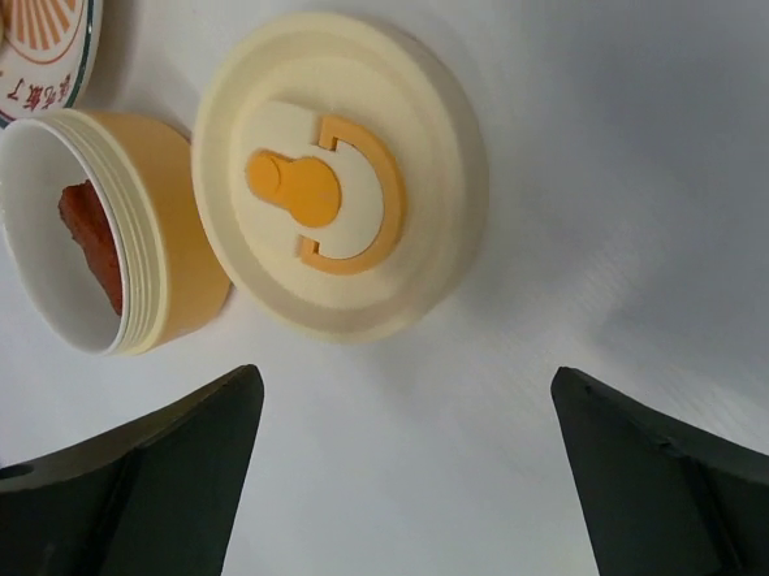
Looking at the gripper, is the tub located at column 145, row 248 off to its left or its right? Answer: Left, judging by the image.
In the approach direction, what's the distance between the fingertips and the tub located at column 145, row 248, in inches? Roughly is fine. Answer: Something like 3 in.
